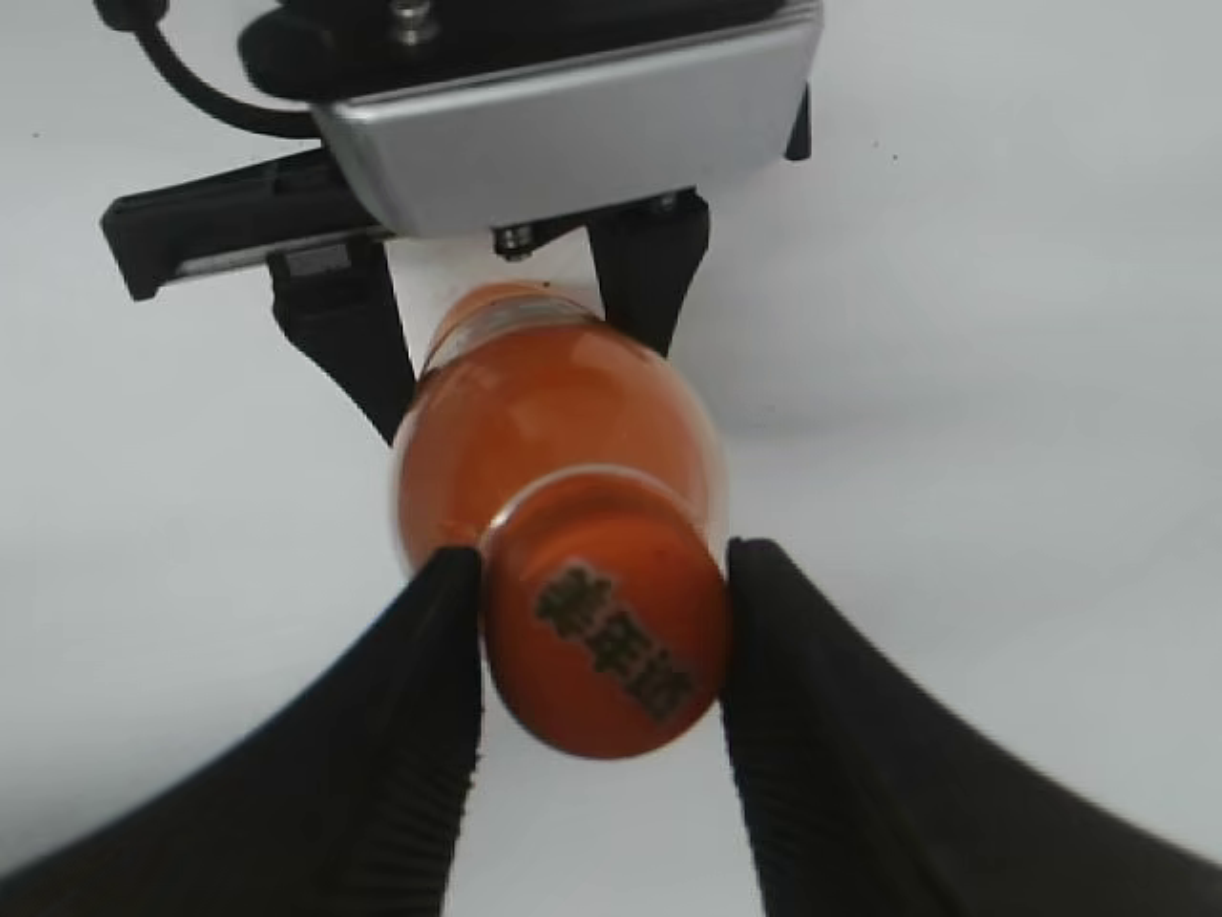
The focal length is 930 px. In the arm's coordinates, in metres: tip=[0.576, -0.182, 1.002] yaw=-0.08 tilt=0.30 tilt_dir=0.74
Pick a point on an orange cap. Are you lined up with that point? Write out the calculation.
Orange cap: at (608, 644)
Spot straight below the gripper: (606, 619)
Gap right in the picture ≈ -0.002 m
Gap up in the picture ≈ 0.002 m
Picture right, in the arm's axes = (cos(yaw), sin(yaw)) = (cos(-0.08), sin(-0.08)) = (0.997, -0.080)
Picture up, in the arm's axes = (-sin(yaw), cos(yaw)) = (0.080, 0.997)
Move = gap right × picture right + gap up × picture up = -0.002 × (0.997, -0.080) + 0.002 × (0.080, 0.997) = (-0.002, 0.002) m
Goal = tip + move = (0.576, -0.182) + (-0.002, 0.002) = (0.574, -0.180) m
Distance to move = √((-0.002)² + 0.002²) = 0.003 m
Lined up (within 0.02 m)? 0.003 < 0.02, so yes
